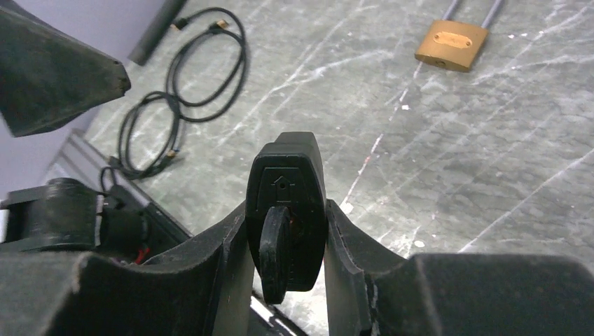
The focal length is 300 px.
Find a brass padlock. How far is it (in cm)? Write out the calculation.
Position in the image: (448, 50)
Opposite edges: (439, 19), (483, 41)
Size in the image = sqrt((483 - 439)^2 + (41 - 19)^2) = 49 px
True size: about 5.2 cm
Distance from the camera = focal length * true size / size in the image = 300 * 5.2 / 49 = 31.8 cm
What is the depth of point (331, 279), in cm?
10.3
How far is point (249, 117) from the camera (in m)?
0.411
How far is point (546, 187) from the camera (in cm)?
25.6
